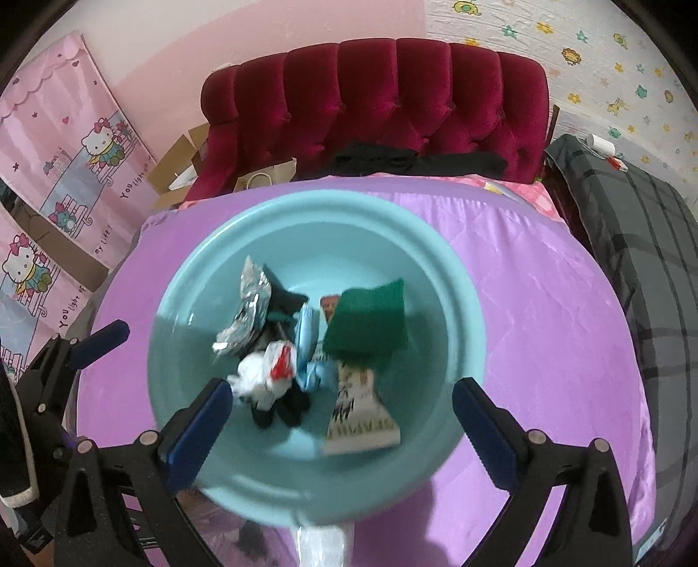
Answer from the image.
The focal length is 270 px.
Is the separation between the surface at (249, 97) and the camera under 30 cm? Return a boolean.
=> False
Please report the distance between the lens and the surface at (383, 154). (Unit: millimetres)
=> Around 677 mm.
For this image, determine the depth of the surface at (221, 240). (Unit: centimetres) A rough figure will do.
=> Around 24 cm.
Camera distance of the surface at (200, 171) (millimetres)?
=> Around 807 mm.
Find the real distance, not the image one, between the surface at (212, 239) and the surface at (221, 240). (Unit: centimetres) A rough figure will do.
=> Around 1 cm.
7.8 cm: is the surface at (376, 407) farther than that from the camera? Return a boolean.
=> True
